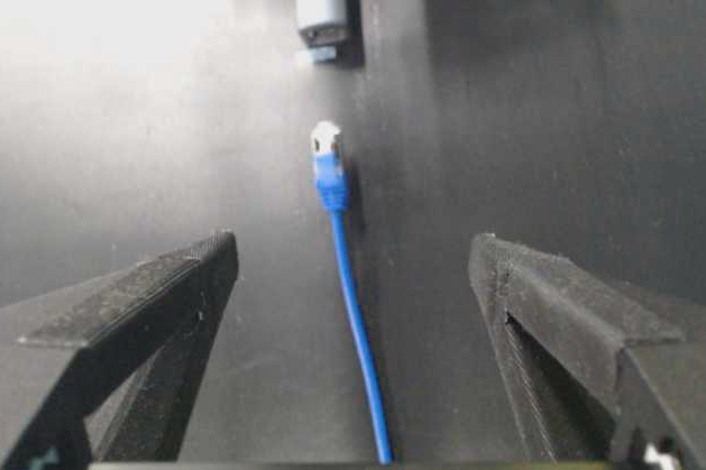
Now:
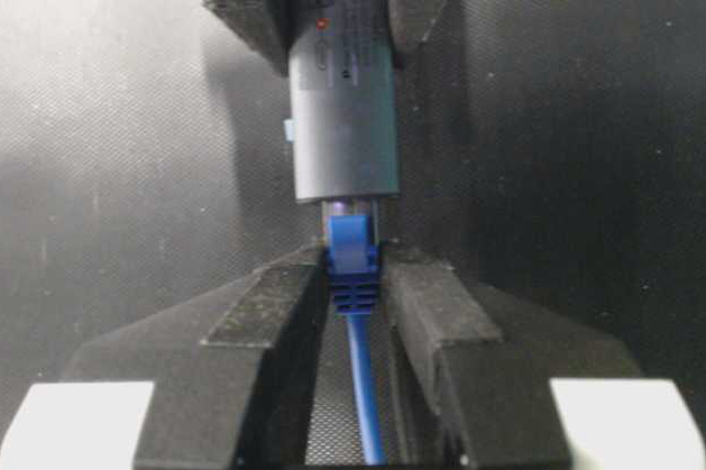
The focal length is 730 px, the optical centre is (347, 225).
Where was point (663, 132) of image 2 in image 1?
[514, 38]
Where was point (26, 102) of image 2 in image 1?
[120, 27]
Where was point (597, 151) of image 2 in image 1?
[474, 50]
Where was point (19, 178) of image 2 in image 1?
[114, 72]
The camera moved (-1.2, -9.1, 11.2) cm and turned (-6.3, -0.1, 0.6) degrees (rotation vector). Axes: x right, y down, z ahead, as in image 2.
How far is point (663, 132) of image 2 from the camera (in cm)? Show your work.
Match in image 1: (514, 38)
Lens distortion: small
Corrected for the turn = (514, 38) rotated by (6.3, 0.1, -0.6) degrees = (519, -52)
Parallax in y = -52 - 132 = -184 px
Pixels from centre = -52 - 225 = -277 px
Depth = (focal length * move down - pixels from centre * move ahead) / parallax = (730 * (-9.1) - (-277) * 11.2) / (-184) = (-6643 - (-3102.4)) / (-184) = -3540.6 / (-184) = 19.2 cm
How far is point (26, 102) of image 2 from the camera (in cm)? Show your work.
Match in image 1: (120, 27)
Lens distortion: small
Corrected for the turn = (120, 27) rotated by (6.3, 0.1, -0.6) degrees = (110, -60)
Parallax in y = -60 - 102 = -162 px
Pixels from centre = -60 - 225 = -285 px
Depth = (focal length * move down - pixels from centre * move ahead) / parallax = (730 * (-9.1) - (-285) * 11.2) / (-162) = (-6643 - (-3192)) / (-162) = -3451 / (-162) = 21.3 cm
